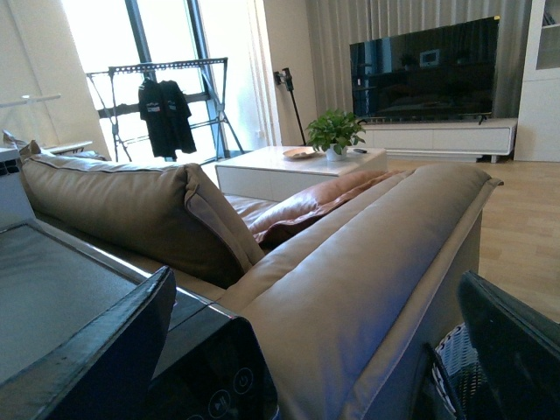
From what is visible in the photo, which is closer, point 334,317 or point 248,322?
point 248,322

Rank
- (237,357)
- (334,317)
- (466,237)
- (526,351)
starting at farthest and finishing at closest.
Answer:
(466,237), (334,317), (237,357), (526,351)

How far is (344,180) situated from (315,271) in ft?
2.456

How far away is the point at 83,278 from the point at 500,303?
394 millimetres

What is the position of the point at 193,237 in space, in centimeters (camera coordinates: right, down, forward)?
(-16.1, 4.2, 65.4)

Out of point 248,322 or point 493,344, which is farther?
point 248,322

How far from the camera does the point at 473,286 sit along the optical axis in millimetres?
93

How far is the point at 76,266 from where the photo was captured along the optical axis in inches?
15.80

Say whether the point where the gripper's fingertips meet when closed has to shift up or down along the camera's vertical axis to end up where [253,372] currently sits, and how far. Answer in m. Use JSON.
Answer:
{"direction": "down", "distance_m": 0.112}

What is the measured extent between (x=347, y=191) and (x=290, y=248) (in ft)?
1.760

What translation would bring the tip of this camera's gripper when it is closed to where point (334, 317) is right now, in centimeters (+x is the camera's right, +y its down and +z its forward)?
(6.6, 11.7, 37.0)

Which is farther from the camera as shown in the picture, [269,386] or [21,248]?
[21,248]

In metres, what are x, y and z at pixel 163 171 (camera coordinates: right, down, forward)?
(-0.216, -0.080, 0.648)

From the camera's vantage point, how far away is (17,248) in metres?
0.481

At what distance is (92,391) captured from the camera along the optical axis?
6.5 cm

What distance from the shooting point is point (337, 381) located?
416mm

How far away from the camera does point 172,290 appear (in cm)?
10.0

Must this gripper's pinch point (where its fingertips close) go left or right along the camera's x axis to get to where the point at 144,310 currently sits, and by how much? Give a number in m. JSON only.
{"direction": "left", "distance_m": 0.040}

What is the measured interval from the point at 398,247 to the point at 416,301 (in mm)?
102

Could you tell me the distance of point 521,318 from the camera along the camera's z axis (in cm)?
7.8

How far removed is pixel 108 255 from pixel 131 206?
27.9 cm

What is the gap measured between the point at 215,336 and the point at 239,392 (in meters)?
0.059

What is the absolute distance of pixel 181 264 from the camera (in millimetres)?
686

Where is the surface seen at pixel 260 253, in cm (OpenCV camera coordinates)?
(-4.2, 8.4, 77.2)

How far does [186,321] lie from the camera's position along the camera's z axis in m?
0.277

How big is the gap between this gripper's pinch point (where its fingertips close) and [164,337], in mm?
42

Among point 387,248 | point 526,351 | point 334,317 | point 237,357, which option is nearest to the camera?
point 526,351
